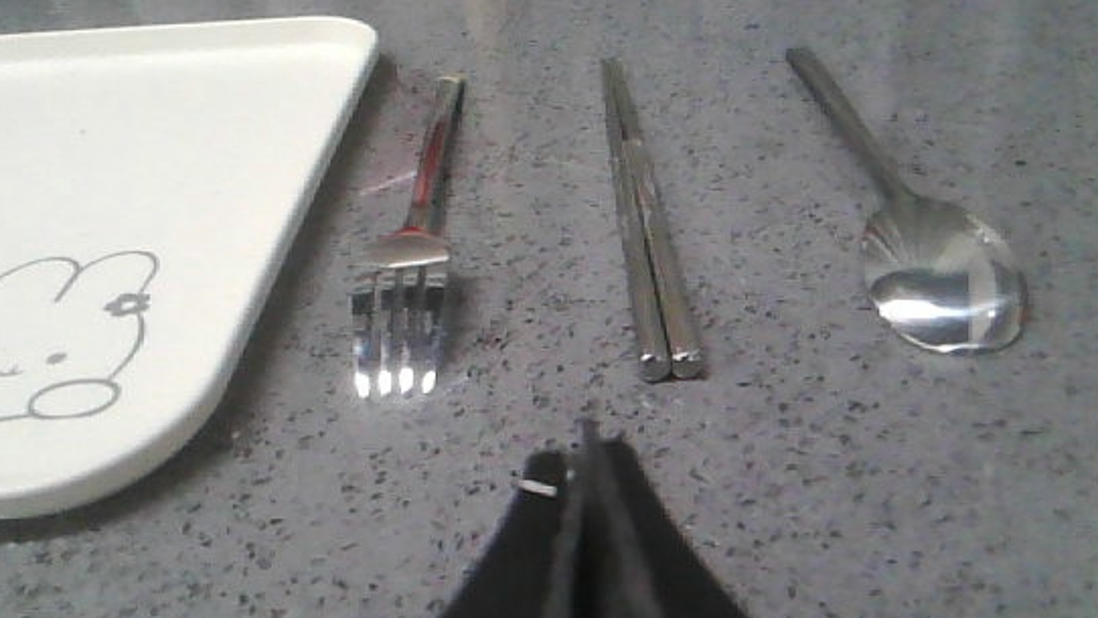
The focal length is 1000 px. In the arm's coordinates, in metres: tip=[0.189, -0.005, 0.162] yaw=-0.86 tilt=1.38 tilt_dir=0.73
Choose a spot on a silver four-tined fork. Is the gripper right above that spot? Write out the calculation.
Silver four-tined fork: at (408, 266)
Where the gripper would land: below the picture
Gap right in the picture ~ -0.049 m
Gap up in the picture ~ 0.128 m
Picture right, in the arm's axes = (cos(yaw), sin(yaw)) = (cos(-0.86), sin(-0.86)) = (0.652, -0.758)
Picture up, in the arm's axes = (-sin(yaw), cos(yaw)) = (0.758, 0.652)
Move = gap right * picture right + gap up * picture up = -0.049 * (0.652, -0.758) + 0.128 * (0.758, 0.652) = (0.065, 0.121) m
Goal = tip + move = (0.189, -0.005) + (0.065, 0.121) = (0.254, 0.116) m
Length of the move = sqrt(0.065**2 + 0.121**2) = 0.137 m
Lined up (within 0.02 m)? 0.137 >= 0.02, so no
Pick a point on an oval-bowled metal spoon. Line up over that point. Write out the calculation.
Oval-bowled metal spoon: at (922, 240)
Where the gripper would land: below the picture
Gap right in the picture ~ 0.082 m
Gap up in the picture ~ 0.139 m
Picture right, in the arm's axes = (cos(yaw), sin(yaw)) = (cos(-0.86), sin(-0.86)) = (0.652, -0.758)
Picture up, in the arm's axes = (-sin(yaw), cos(yaw)) = (0.758, 0.652)
Move = gap right * picture right + gap up * picture up = 0.082 * (0.652, -0.758) + 0.139 * (0.758, 0.652) = (0.159, 0.028) m
Goal = tip + move = (0.189, -0.005) + (0.159, 0.028) = (0.348, 0.023) m
Length of the move = sqrt(0.159**2 + 0.028**2) = 0.161 m
Already lined up (within 0.02 m)? 0.161 >= 0.02, so no
